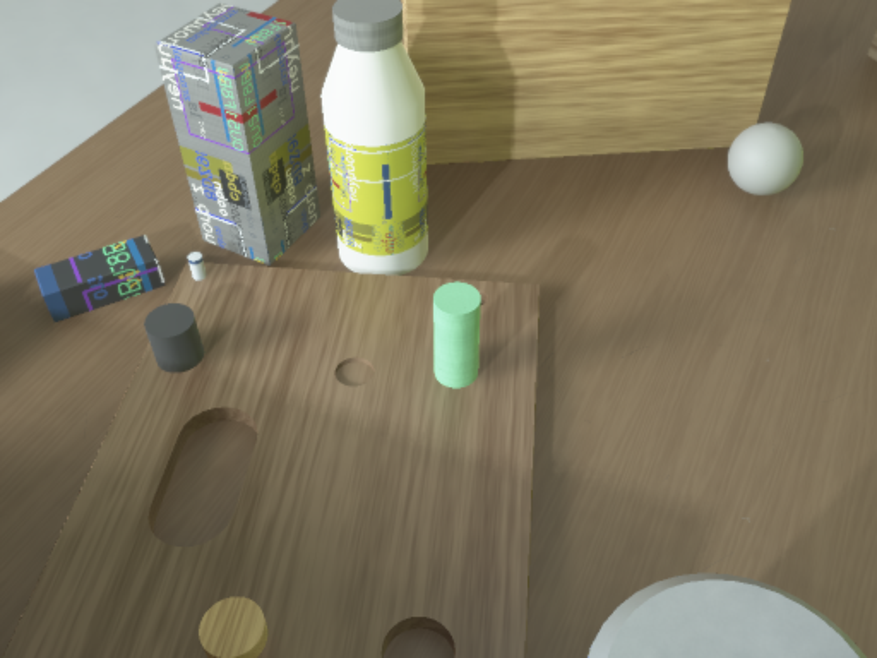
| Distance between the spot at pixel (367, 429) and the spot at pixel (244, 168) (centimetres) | 14.3 |
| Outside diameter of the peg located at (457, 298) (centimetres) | 2.0 |
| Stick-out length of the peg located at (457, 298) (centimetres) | 4.5 |
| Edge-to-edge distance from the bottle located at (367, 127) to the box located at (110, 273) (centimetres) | 9.0 |
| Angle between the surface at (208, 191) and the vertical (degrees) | 0 |
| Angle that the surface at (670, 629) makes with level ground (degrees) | 0 |
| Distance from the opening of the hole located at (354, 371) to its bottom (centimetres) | 0.3 |
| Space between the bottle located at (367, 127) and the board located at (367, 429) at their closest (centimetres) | 0.6 |
